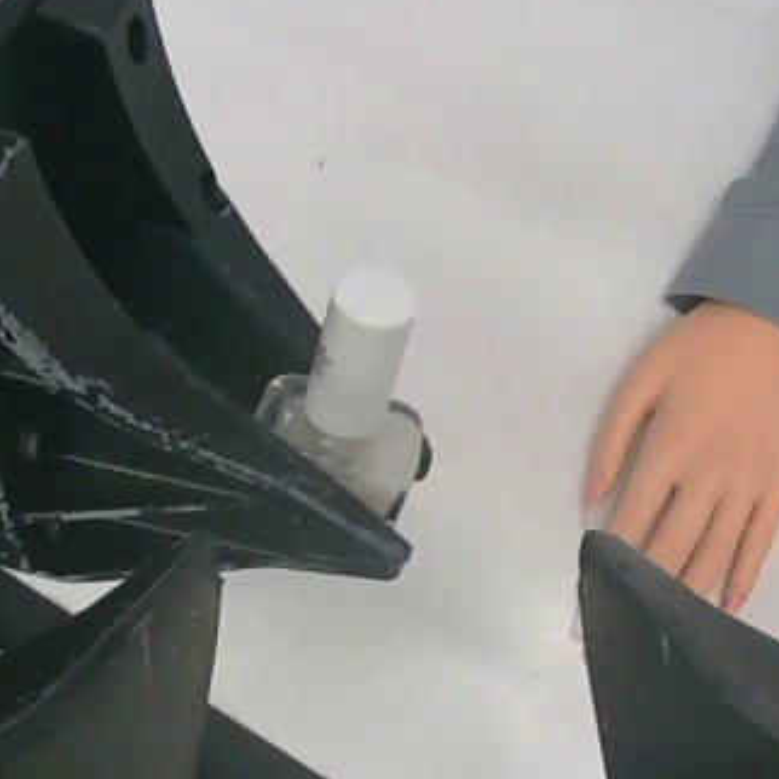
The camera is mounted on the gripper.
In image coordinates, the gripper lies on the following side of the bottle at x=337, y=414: right.
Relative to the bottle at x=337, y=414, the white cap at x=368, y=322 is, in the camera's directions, 7 millimetres to the right, 15 millimetres up and 19 millimetres back.
